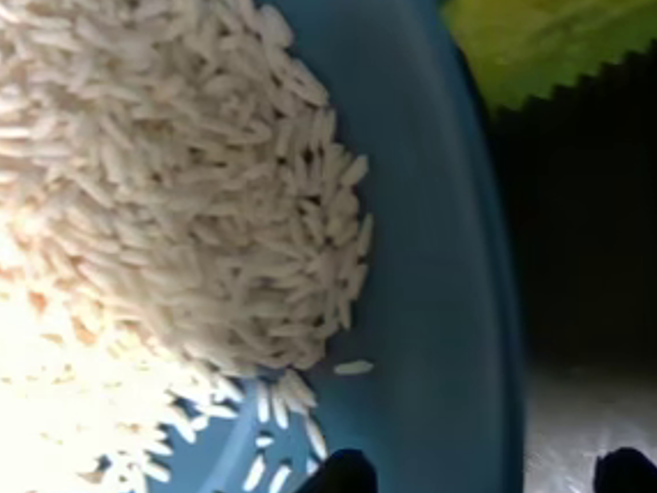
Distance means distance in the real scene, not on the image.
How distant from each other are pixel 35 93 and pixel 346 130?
46mm

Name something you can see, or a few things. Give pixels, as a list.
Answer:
- dark blue dish (425, 40)

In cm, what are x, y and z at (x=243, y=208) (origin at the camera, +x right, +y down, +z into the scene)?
(-1.2, -0.6, 11.6)

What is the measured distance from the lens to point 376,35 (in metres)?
0.098

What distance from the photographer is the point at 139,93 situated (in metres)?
0.116

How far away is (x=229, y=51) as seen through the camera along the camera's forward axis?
0.112 m

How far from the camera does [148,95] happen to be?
0.382 feet

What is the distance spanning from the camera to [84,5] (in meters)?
0.116

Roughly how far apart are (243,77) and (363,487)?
59mm

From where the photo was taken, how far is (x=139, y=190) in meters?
0.119

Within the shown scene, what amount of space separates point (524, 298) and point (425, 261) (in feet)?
0.061

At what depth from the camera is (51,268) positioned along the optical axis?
0.124 meters

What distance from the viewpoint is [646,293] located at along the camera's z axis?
105 mm

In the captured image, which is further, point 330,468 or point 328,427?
point 328,427

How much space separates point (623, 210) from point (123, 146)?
0.075 metres

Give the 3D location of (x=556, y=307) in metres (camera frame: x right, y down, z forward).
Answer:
(0.035, 0.009, 0.110)

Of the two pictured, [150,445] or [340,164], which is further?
[150,445]

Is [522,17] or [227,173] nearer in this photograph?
[522,17]
